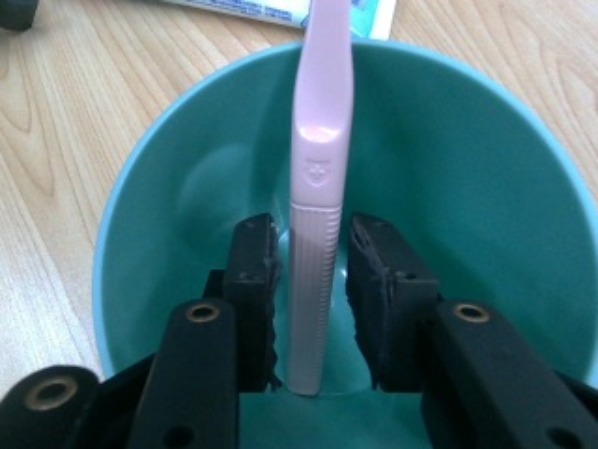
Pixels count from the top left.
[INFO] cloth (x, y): Cloth not found.
